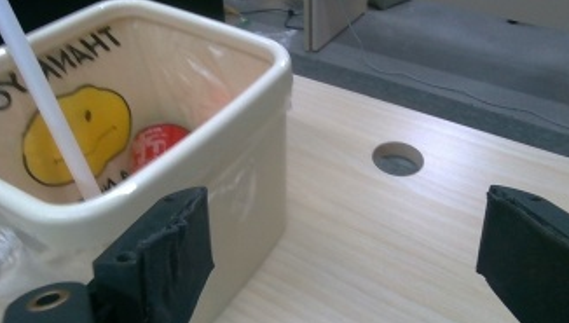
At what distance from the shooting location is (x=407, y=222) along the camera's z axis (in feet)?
1.01

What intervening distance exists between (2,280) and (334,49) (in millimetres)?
1771

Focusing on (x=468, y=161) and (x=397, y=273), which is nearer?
(x=397, y=273)

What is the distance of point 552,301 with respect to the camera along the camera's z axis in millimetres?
68

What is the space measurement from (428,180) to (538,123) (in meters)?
1.33

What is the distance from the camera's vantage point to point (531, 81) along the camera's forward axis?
5.170ft

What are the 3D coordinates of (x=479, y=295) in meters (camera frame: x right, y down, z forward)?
(0.139, 0.096, 0.258)

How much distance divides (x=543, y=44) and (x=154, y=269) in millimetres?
2243

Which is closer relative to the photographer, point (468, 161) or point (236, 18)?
point (468, 161)

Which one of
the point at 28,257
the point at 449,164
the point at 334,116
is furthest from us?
the point at 334,116

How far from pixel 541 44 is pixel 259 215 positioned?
6.886ft

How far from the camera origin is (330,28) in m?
1.85

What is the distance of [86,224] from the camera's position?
142 millimetres

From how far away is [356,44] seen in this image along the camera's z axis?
1.85 meters

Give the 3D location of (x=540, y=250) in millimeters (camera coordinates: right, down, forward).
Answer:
(51, 18, 71)

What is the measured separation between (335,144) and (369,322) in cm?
18.6

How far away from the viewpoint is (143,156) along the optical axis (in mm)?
311

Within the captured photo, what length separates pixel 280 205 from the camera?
0.28 m

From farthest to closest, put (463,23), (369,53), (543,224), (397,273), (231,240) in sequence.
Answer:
1. (463,23)
2. (369,53)
3. (397,273)
4. (231,240)
5. (543,224)

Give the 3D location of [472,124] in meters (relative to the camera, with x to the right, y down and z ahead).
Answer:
(0.706, -0.138, 1.388)

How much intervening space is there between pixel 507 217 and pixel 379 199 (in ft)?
0.82

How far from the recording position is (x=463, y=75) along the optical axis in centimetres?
162.7

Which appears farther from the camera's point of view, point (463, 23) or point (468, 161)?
point (463, 23)
